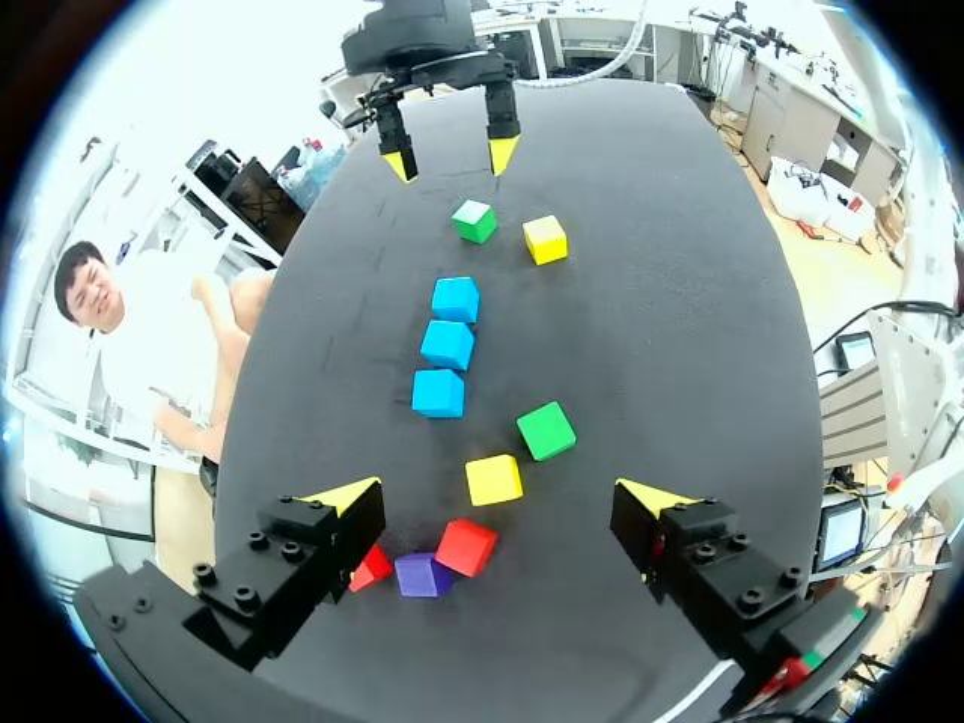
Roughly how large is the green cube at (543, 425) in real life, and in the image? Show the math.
Real size ≈ 3.2 cm
Opposite edges: (536, 410), (558, 453)
Size in pixels = √((558 − 536)² + (453 − 410)²) = 48 px
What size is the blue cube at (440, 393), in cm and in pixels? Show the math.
Real size ≈ 3.9 cm
Opposite edges: (413, 393), (464, 393)
Size in pixels = 464 − 413 = 51 px
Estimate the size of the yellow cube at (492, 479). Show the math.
Real size ≈ 3.3 cm
Opposite edges: (469, 484), (518, 475)
Size in pixels = √((518 − 469)² + (484 − 475)²) = 50 px
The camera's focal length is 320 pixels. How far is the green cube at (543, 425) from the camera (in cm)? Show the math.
Depth = focal length × real size / size in pixels = 320 × 3.2 / 48 = 21.3 cm
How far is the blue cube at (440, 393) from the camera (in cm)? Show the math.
Depth = focal length × real size / size in pixels = 320 × 3.9 / 51 = 24.5 cm
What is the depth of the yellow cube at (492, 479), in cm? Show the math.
Depth = focal length × real size / size in pixels = 320 × 3.3 / 50 = 21.1 cm
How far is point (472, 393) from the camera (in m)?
0.254
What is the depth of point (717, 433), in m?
0.198
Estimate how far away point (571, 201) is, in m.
0.303
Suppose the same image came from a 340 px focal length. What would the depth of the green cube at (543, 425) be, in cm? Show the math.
Depth = focal length × real size / size in pixels = 340 × 3.2 / 48 = 22.7 cm
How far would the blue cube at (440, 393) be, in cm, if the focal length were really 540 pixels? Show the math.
Depth = focal length × real size / size in pixels = 540 × 3.9 / 51 = 41.3 cm
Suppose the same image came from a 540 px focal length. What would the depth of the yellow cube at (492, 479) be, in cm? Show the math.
Depth = focal length × real size / size in pixels = 540 × 3.3 / 50 = 35.6 cm
